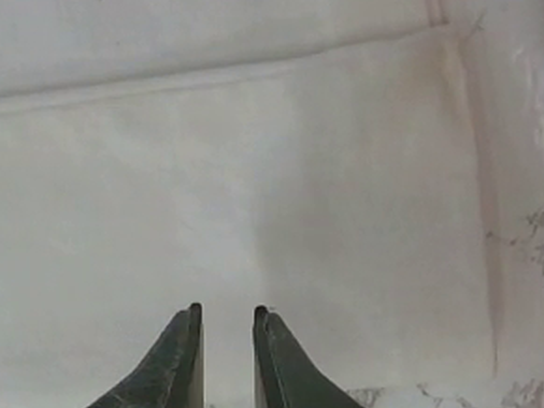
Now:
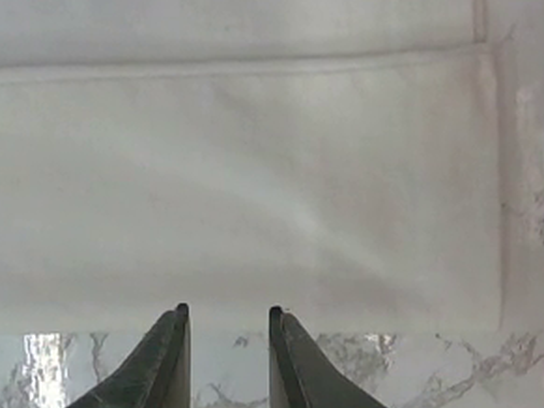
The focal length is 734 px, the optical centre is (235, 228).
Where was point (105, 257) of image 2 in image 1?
[21, 338]
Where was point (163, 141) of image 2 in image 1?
[68, 198]
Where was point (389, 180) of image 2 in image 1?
[347, 217]
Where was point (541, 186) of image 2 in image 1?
[535, 205]
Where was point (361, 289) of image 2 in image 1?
[327, 347]
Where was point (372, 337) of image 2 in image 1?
hidden
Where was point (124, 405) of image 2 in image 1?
on the gripper
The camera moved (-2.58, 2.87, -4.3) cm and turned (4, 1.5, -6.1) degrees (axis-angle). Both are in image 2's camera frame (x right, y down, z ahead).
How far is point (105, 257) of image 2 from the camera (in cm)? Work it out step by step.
In image 1: (21, 338)
Lens distortion: small
Corrected for the turn = (21, 338) rotated by (-4, -1.5, 6.1) degrees = (-16, 367)
Parallax in x = -16 − 105 = -121 px
Pixels from centre = -16 − 235 = -251 px
Depth = (focal length × move right − pixels from centre × move ahead) / parallax = (734 × (-2.58) − (-251) × (-4.3)) / (-121) = (-1893.72 − 1079.3) / (-121) = -2973.02 / (-121) = 24.6 cm
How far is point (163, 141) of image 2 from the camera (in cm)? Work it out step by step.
In image 1: (68, 198)
Lens distortion: small
Corrected for the turn = (68, 198) rotated by (-4, -1.5, 6.1) degrees = (49, 230)
Parallax in x = 49 − 163 = -114 px
Pixels from centre = 49 − 235 = -186 px
Depth = (focal length × move right − pixels from centre × move ahead) / parallax = (734 × (-2.58) − (-186) × (-4.3)) / (-114) = (-1893.72 − 799.8) / (-114) = -2693.52 / (-114) = 23.6 cm
